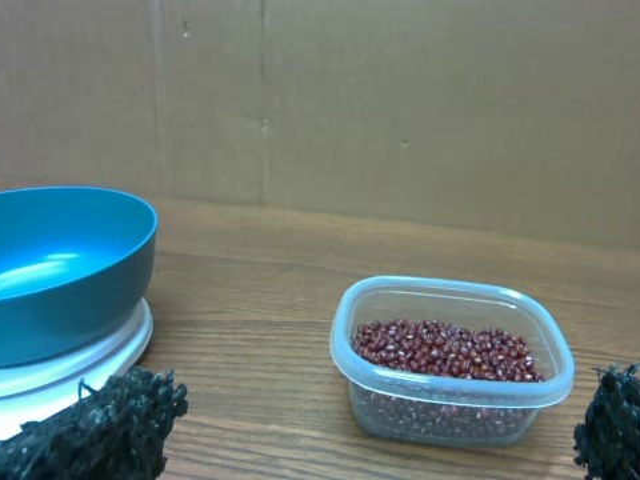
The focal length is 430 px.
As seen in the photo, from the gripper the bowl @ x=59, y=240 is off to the left.
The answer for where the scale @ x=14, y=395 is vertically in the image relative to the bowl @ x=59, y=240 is down.
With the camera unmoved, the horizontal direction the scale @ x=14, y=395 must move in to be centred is right.
